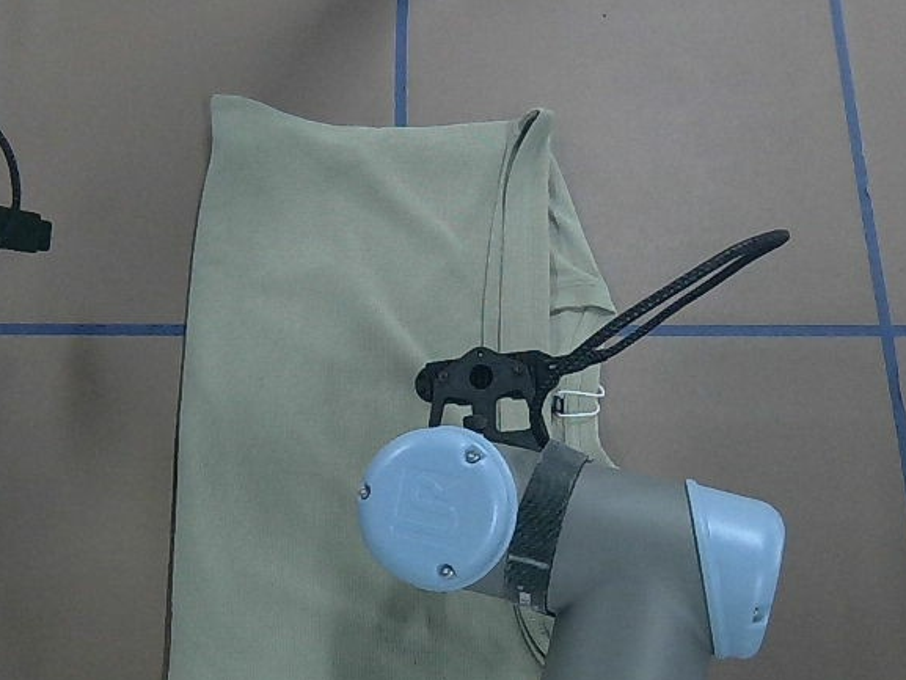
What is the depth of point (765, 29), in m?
1.015
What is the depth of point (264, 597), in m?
0.799
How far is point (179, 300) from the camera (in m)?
0.902
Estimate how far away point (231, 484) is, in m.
0.836
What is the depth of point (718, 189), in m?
0.948
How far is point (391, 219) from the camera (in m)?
0.926
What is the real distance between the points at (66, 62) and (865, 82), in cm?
71.9
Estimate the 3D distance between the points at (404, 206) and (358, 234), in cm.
4.7
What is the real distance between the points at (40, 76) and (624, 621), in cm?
77.6
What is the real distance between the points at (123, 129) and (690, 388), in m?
0.542
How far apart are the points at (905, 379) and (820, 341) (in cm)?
7.4
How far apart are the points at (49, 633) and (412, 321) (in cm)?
36.8
